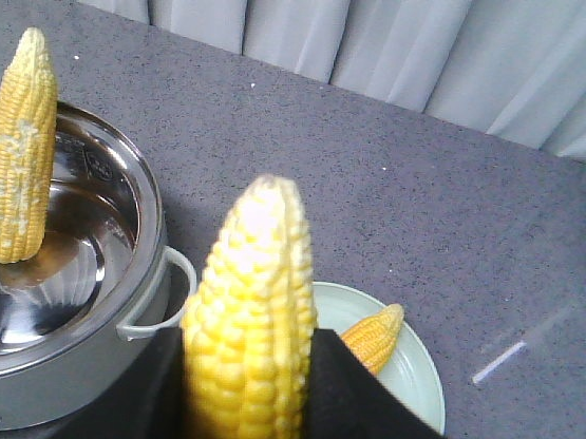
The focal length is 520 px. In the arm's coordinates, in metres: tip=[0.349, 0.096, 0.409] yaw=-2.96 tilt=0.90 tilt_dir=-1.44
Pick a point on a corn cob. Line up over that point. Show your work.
Corn cob: at (21, 134)
Spot straight below the gripper: (246, 367)
Offset right in the picture ≈ -0.150 m
Offset up in the picture ≈ 0.227 m
Picture right, in the arm's axes = (cos(yaw), sin(yaw)) = (cos(-2.96), sin(-2.96)) = (-0.984, -0.181)
Picture up, in the arm's axes = (-sin(yaw), cos(yaw)) = (0.181, -0.984)
Move = offset right × picture right + offset up × picture up = -0.150 × (-0.984, -0.181) + 0.227 × (0.181, -0.984) = (0.189, -0.196) m
New position = tip + move = (0.349, 0.096) + (0.189, -0.196) = (0.538, -0.100) m
Distance to move = √(0.189² + (-0.196)²) = 0.272 m
Lined up before the move (within 0.02 m)? 0.272 ≥ 0.02, so no
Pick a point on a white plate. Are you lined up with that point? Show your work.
White plate: at (409, 375)
Spot straight below the gripper: (246, 367)
Offset right in the picture ≈ 0.165 m
Offset up in the picture ≈ 0.090 m
Picture right, in the arm's axes = (cos(yaw), sin(yaw)) = (cos(-2.96), sin(-2.96)) = (-0.984, -0.181)
Picture up, in the arm's axes = (-sin(yaw), cos(yaw)) = (0.181, -0.984)
Move = offset right × picture right + offset up × picture up = 0.165 × (-0.984, -0.181) + 0.090 × (0.181, -0.984) = (-0.146, -0.118) m
New position = tip + move = (0.349, 0.096) + (-0.146, -0.118) = (0.203, -0.022) m
Distance to move = √((-0.146)² + (-0.118)²) = 0.188 m
Lined up (within 0.02 m)? 0.188 ≥ 0.02, so no
